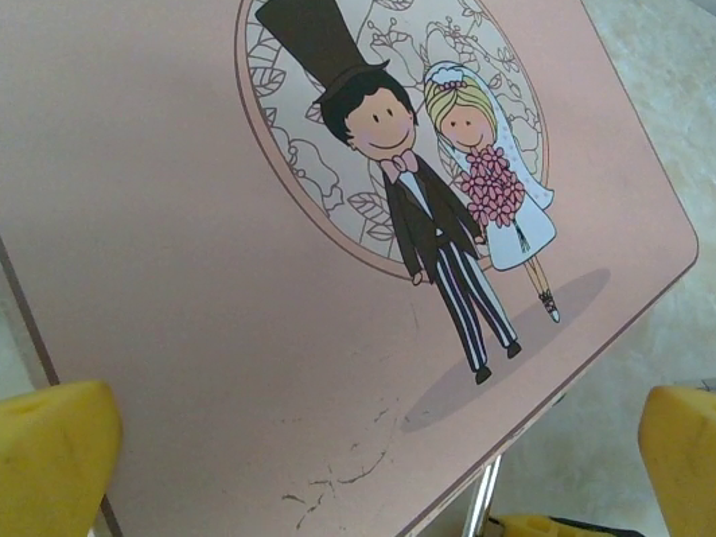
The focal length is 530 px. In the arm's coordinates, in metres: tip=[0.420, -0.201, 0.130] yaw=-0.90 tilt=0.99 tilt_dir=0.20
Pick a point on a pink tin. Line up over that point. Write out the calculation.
Pink tin: at (152, 160)
Where the gripper would land: (300, 414)
Gap right in the picture ≈ -0.039 m
Gap up in the picture ≈ 0.051 m
Picture right, in the arm's axes = (cos(yaw), sin(yaw)) = (cos(-0.90), sin(-0.90)) = (0.622, -0.783)
Picture up, in the arm's axes = (-sin(yaw), cos(yaw)) = (0.783, 0.622)
Move = gap right * picture right + gap up * picture up = -0.039 * (0.622, -0.783) + 0.051 * (0.783, 0.622) = (0.016, 0.062) m
Goal = tip + move = (0.420, -0.201) + (0.016, 0.062) = (0.436, -0.139) m
Length of the move = sqrt(0.016^2 + 0.062^2) = 0.064 m
Lined up to begin with (within 0.02 m)? 0.064 >= 0.02, so no
